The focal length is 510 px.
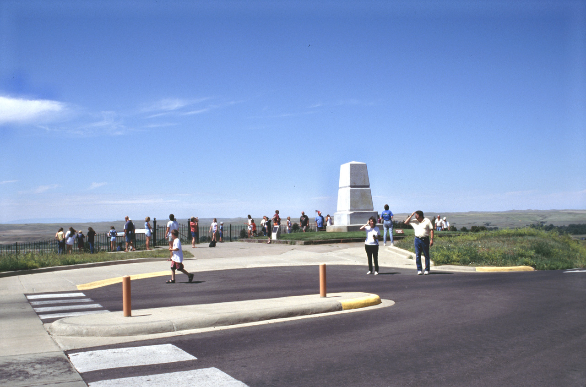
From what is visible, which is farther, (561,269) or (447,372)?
(561,269)

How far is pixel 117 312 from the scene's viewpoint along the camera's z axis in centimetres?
898

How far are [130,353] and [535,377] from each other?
4.59 metres

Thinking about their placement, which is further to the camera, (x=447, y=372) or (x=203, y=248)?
(x=203, y=248)

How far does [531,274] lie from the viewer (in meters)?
14.8

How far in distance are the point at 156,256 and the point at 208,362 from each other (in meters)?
15.8

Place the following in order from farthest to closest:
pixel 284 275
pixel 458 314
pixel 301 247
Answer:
pixel 301 247, pixel 284 275, pixel 458 314

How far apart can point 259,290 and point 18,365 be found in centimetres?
670

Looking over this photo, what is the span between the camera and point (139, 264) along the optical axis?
1916 centimetres

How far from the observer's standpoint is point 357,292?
1095cm

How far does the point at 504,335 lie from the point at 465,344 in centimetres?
82

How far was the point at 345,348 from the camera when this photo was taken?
6359mm

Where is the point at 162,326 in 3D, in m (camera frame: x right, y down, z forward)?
(-1.93, 1.96, 7.55)

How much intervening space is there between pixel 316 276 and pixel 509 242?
38.0 ft

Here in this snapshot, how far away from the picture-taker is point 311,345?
21.6 feet

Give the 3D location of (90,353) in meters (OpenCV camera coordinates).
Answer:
(-2.52, 1.99, 6.36)

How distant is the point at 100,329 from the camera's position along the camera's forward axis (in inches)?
289

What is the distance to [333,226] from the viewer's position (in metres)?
33.5

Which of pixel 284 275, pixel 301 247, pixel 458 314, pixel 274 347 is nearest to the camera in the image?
pixel 274 347

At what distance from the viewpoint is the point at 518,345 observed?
252 inches

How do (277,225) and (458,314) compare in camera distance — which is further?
(277,225)

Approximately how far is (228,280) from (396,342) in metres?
8.50

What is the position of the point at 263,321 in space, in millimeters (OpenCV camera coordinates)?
(-486, 2079, 8281)
